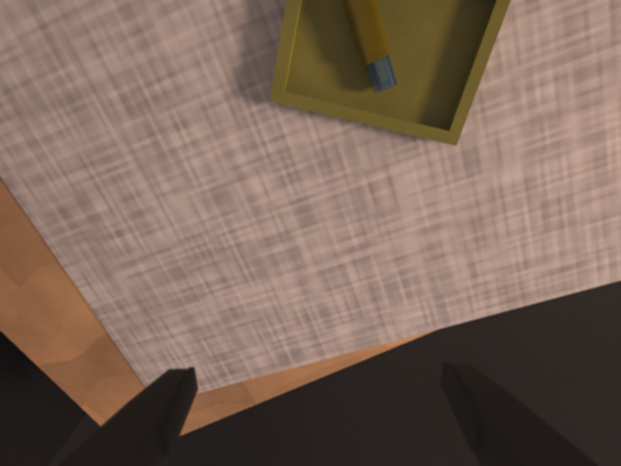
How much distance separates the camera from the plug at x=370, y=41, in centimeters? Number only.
17.6

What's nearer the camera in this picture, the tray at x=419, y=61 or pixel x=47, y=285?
tray at x=419, y=61

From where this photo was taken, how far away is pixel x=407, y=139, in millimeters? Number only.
210

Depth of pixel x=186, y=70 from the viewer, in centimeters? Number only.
19.9

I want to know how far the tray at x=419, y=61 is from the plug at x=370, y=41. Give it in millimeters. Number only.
33

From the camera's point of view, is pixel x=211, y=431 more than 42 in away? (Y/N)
Y

